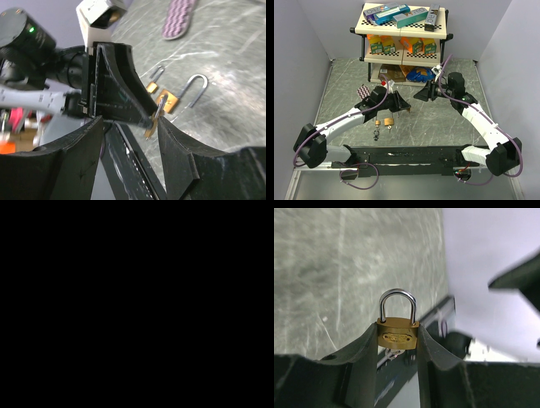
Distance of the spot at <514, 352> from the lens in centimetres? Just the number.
69.4
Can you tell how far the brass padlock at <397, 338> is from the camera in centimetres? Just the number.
14.1
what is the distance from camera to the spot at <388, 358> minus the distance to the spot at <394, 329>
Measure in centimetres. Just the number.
27.9
